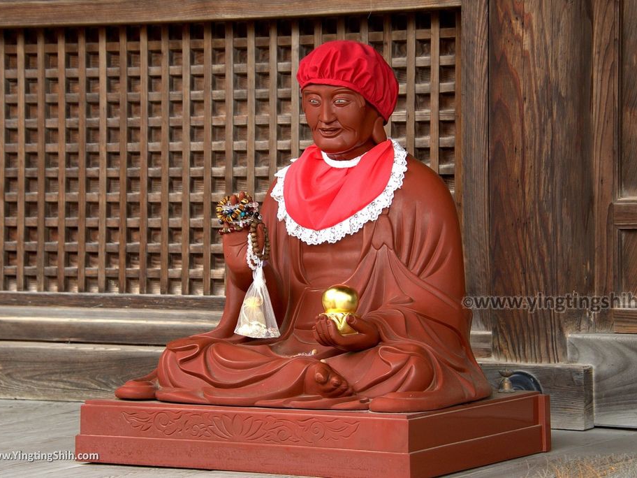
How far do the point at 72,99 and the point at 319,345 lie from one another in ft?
11.4

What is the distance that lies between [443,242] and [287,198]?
72cm

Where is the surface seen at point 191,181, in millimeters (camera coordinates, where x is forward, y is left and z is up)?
(9962, 622, 283)

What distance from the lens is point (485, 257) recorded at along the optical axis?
882 cm

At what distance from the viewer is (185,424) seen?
265 inches

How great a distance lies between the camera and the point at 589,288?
865 centimetres

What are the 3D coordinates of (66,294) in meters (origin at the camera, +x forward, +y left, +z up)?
(10.23, 1.27, -0.28)

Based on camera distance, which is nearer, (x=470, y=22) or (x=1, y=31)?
(x=470, y=22)

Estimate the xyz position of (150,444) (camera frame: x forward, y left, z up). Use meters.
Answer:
(6.81, 0.56, -0.69)

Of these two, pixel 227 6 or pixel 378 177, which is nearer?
pixel 378 177

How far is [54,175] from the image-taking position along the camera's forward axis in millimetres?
10345

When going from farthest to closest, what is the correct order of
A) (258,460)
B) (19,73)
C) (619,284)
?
(19,73) > (619,284) > (258,460)

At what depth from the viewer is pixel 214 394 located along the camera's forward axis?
6.85 meters

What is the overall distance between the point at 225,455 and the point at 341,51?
5.09ft

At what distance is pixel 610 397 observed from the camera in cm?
848

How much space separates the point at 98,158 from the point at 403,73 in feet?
5.92

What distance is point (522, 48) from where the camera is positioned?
8.63 m

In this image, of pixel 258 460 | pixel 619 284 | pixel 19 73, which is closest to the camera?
pixel 258 460

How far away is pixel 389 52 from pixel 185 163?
126cm

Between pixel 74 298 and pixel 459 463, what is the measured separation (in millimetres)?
3967

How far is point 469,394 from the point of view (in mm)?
6844

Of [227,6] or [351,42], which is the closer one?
[351,42]

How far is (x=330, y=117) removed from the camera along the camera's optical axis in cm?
726
